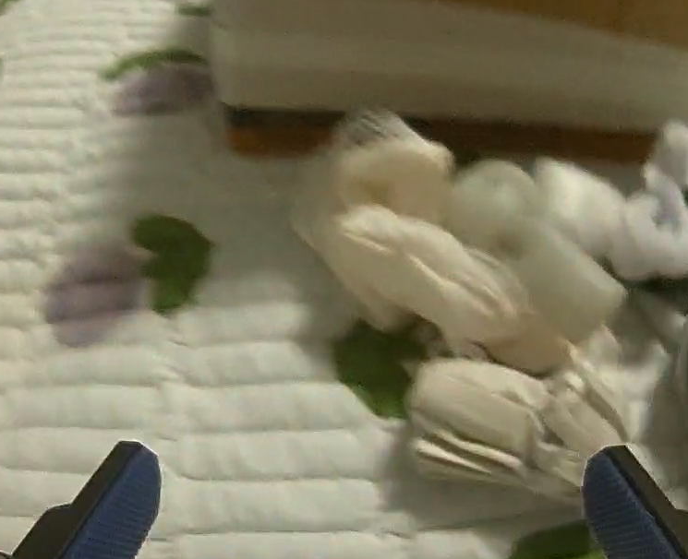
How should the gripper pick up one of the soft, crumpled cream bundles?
Pinch a fold gently, then lift

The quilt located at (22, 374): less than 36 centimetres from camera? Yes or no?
Yes.

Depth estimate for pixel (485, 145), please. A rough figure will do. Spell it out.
Twenty-two centimetres.

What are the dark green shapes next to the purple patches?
Printed leaf-like pattern

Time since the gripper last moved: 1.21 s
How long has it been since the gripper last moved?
1.21 s

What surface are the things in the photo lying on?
They are lying on a white quilted cover with a green and purple pattern.

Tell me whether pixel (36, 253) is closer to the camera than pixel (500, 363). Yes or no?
No.

